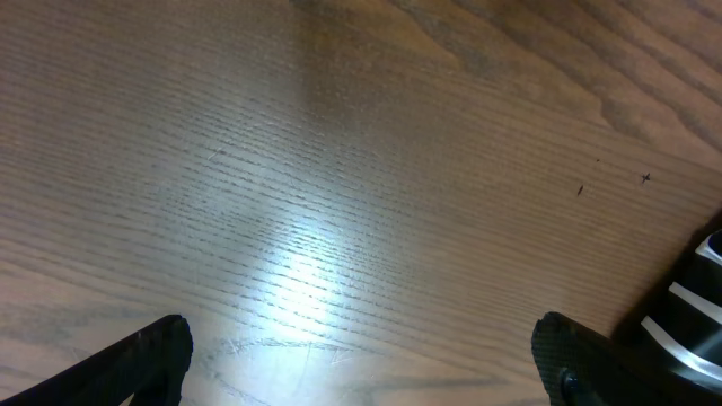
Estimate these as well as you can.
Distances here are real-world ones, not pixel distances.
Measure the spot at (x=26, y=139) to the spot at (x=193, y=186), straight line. about 3.1 in
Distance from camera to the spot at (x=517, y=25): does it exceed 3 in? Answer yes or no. yes
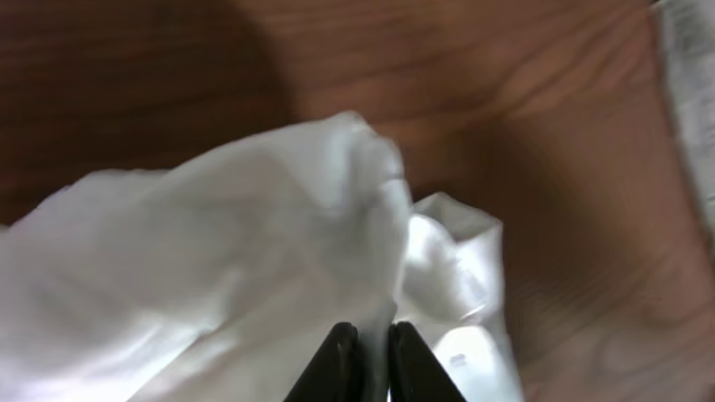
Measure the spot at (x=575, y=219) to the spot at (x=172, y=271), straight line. about 10.8 in
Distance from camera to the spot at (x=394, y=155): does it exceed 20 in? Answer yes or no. no
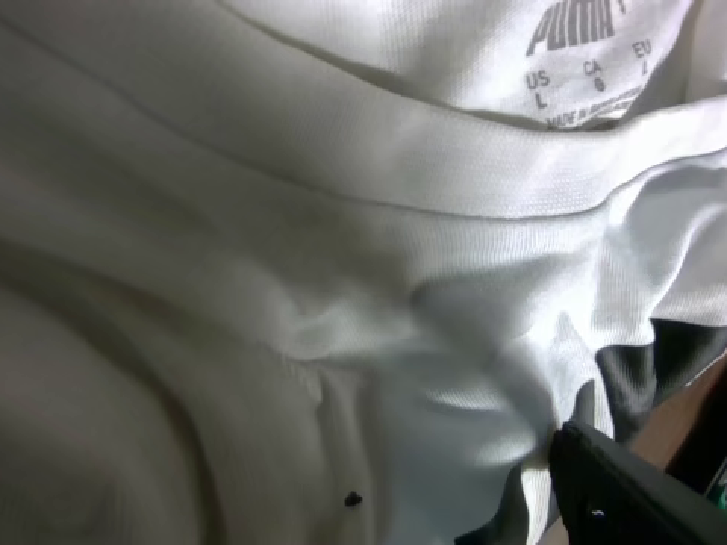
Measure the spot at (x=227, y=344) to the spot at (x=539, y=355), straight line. about 2.9 in
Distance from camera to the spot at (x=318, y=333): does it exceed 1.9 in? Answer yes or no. yes
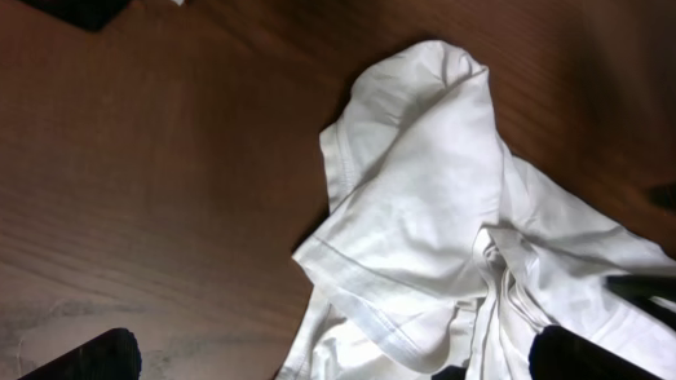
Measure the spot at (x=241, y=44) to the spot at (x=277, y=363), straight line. about 8.7 in
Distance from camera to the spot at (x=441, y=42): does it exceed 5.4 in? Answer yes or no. yes
